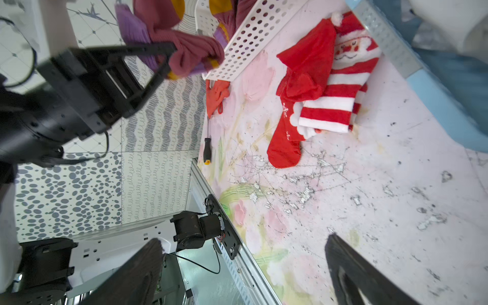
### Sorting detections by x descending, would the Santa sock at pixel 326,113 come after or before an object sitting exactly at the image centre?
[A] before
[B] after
[A]

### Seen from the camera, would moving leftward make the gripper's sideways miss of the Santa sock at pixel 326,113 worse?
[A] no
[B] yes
[B]

